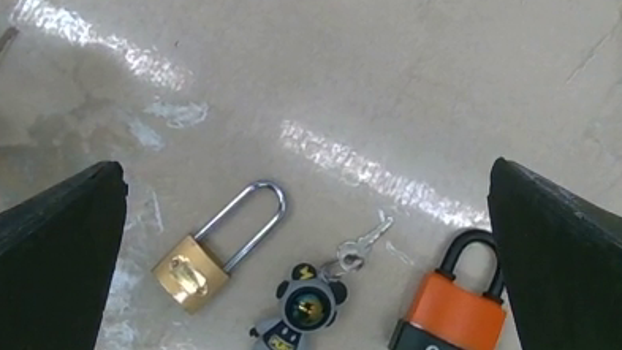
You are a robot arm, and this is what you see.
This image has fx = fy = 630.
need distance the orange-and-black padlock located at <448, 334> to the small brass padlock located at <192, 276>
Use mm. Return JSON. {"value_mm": 124}
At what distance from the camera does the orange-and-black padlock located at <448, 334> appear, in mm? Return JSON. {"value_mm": 286}
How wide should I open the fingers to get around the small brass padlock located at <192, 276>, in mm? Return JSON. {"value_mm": 25}
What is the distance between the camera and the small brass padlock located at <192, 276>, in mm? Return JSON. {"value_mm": 300}
